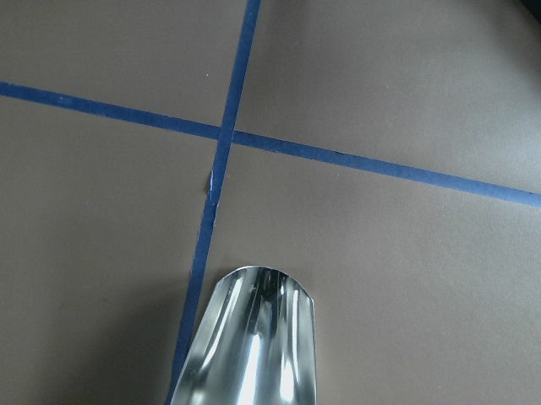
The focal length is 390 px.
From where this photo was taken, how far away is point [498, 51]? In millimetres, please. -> 311 mm.
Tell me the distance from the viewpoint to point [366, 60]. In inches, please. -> 12 in.
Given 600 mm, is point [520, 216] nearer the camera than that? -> Yes.
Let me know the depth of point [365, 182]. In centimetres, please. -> 30 cm.
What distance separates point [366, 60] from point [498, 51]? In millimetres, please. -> 108 mm.
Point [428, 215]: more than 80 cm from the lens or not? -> No.
